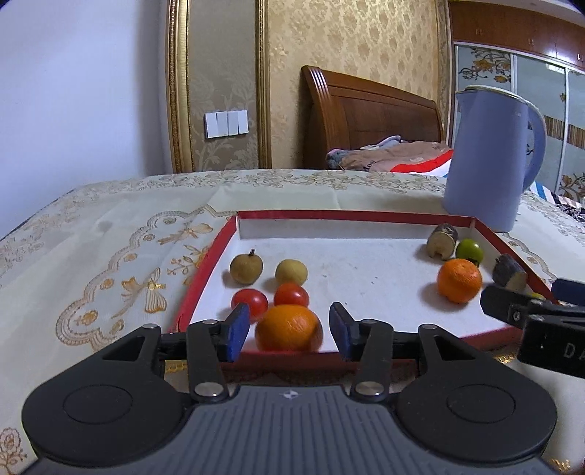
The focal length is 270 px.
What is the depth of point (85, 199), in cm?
49.1
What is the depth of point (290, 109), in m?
1.11
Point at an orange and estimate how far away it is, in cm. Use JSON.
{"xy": [457, 277], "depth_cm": 20.4}
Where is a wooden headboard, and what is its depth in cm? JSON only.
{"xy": [354, 113], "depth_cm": 126.8}
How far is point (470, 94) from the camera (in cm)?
31.3
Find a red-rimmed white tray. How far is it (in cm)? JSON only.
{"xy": [368, 261], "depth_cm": 27.9}
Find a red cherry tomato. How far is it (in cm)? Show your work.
Position in the image: (289, 292)
Opposite edges: (275, 293), (308, 294)
Span in the image = √((308 - 275)² + (294 - 293)²) = 33 px
Real span ≈ 2.4 cm
Depth = focal length × real span / span in the image = 270 × 2.4 / 33 = 19.6 cm
